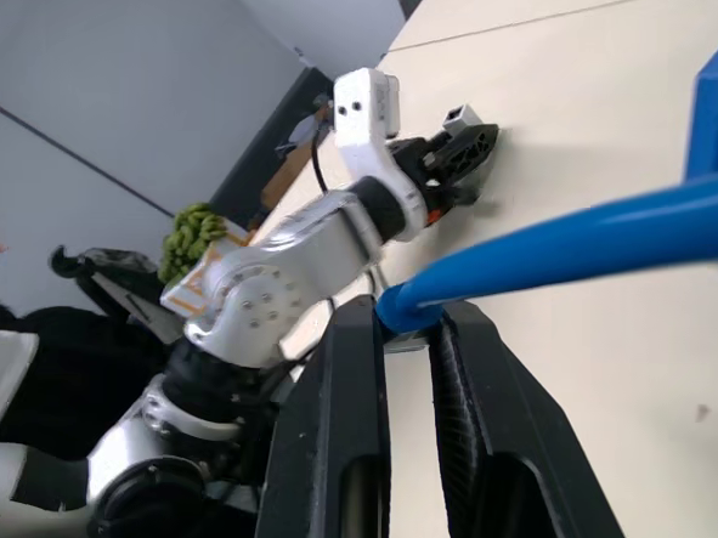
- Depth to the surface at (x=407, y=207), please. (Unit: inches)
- 12.3 inches.
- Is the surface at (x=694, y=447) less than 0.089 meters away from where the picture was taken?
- Nope.
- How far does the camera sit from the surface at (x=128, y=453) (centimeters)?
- 28.7 centimeters.
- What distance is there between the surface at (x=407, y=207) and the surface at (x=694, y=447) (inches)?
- 7.7 inches.
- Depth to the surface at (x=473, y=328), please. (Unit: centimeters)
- 7.8 centimeters.
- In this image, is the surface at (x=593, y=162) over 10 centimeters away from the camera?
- Yep.
